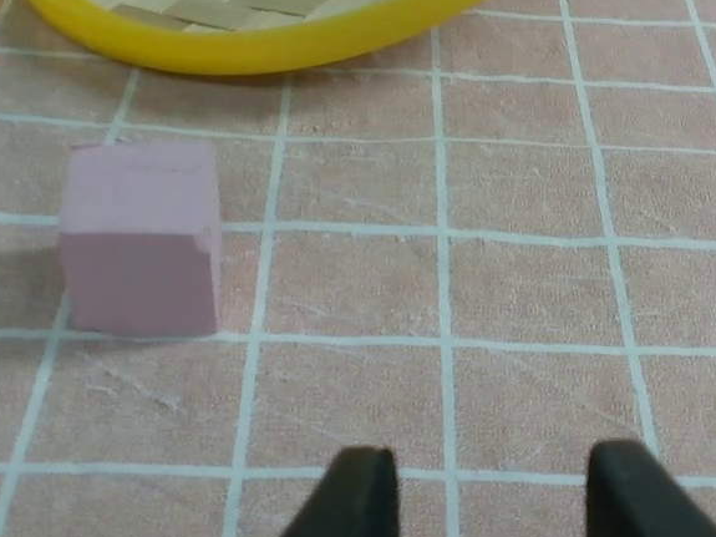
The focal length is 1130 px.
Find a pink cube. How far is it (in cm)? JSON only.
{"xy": [141, 194], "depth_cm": 26.3}
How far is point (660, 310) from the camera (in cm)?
29.2
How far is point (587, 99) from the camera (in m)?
0.359
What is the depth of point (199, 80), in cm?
35.4
